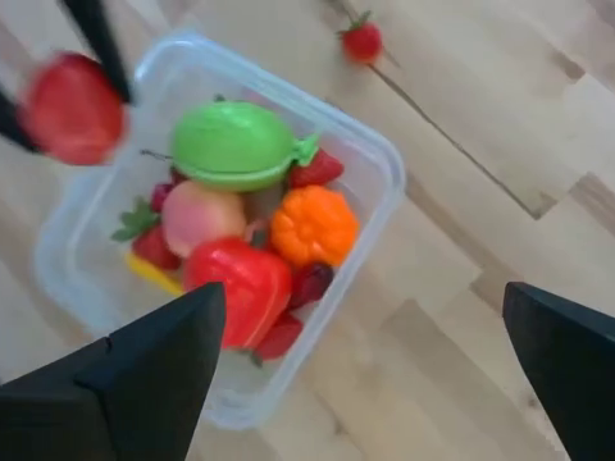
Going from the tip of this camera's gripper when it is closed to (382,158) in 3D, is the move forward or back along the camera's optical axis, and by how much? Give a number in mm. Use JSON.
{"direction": "forward", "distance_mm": 99}

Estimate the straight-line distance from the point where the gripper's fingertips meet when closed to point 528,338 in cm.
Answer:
3.7

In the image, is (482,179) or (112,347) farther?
(482,179)

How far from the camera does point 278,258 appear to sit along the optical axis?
0.780 feet

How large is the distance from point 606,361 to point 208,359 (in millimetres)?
80

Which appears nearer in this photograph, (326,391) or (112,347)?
(112,347)

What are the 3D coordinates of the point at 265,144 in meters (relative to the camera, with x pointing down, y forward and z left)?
(-0.048, 0.235, 0.023)

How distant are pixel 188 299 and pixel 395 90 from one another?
0.23m

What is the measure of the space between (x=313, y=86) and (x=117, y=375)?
259 millimetres

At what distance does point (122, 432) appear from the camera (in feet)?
0.21

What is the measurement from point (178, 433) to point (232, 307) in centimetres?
13.2

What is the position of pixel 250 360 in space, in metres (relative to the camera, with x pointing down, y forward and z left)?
(0.088, 0.284, 0.038)

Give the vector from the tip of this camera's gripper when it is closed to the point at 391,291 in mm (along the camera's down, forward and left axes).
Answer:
(21, 156, -35)

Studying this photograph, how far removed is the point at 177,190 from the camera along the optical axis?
258mm

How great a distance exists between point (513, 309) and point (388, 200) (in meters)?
0.10

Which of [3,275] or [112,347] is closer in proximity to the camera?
[112,347]

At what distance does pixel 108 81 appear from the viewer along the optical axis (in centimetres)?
18.5

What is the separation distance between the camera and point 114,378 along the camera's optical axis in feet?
0.20

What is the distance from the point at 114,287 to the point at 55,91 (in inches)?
7.03

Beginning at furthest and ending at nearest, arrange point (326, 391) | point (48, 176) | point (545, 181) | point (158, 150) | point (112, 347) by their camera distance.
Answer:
1. point (48, 176)
2. point (158, 150)
3. point (326, 391)
4. point (545, 181)
5. point (112, 347)

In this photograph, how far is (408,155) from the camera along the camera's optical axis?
0.879ft

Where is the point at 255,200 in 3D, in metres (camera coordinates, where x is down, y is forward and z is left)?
(-0.019, 0.271, 0.033)

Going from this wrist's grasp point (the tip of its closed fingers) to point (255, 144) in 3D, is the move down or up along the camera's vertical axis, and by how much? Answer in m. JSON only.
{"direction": "up", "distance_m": 0.066}

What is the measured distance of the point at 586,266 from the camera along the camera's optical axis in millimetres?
235

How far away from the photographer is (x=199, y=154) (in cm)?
23.6

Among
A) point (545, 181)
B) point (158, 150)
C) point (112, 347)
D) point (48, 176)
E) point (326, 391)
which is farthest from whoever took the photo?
point (48, 176)

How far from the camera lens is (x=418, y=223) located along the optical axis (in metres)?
0.26
